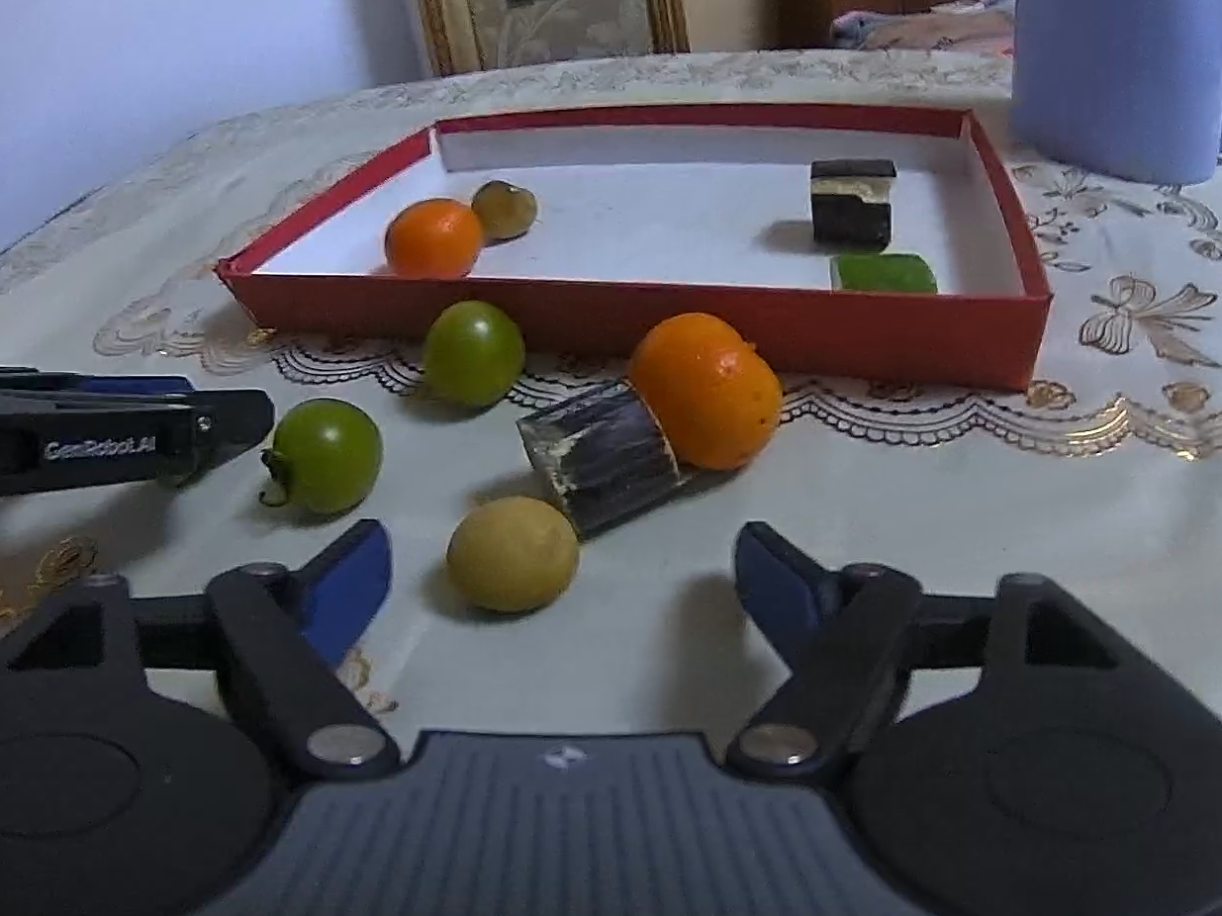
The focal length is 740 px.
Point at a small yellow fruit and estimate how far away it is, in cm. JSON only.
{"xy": [514, 549], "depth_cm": 16.2}
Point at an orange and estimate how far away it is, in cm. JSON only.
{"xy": [436, 236], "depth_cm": 30.7}
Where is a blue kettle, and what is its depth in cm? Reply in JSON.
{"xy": [1129, 58], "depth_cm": 28.8}
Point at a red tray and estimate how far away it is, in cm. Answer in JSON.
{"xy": [668, 210], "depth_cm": 34.6}
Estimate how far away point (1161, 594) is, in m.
0.127
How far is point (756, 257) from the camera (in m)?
0.293
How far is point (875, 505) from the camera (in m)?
0.177
